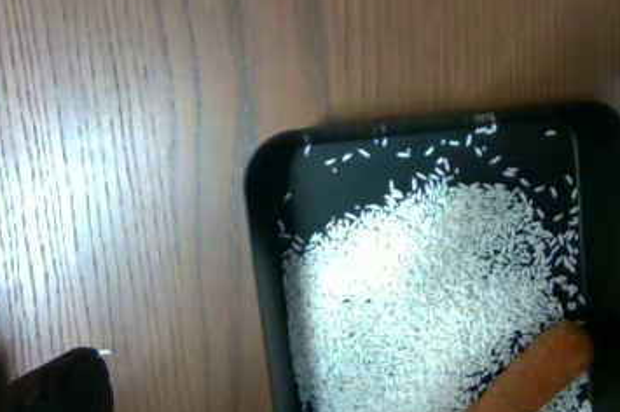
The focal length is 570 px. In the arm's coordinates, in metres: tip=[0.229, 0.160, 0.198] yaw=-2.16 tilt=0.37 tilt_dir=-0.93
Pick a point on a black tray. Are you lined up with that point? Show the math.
Black tray: pixel (283, 171)
Going straight down, the gripper lands at: (321, 198)
Offset right in the picture ≈ -0.019 m
Offset up in the picture ≈ 0.015 m
Picture right, in the arm's axes = (cos(yaw), sin(yaw)) = (cos(-2.16), sin(-2.16)) = (-0.556, -0.831)
Picture up, in the arm's axes = (-sin(yaw), cos(yaw)) = (0.831, -0.556)
Move = offset right * picture right + offset up * picture up = -0.019 * (-0.556, -0.831) + 0.015 * (0.831, -0.556) = (0.023, 0.007) m
Goal = tip + move = (0.229, 0.160) + (0.023, 0.007) = (0.252, 0.167) m
Length of the move = sqrt(0.023^2 + 0.007^2) = 0.024 m
Lined up (within 0.02 m)? 0.024 >= 0.02, so no
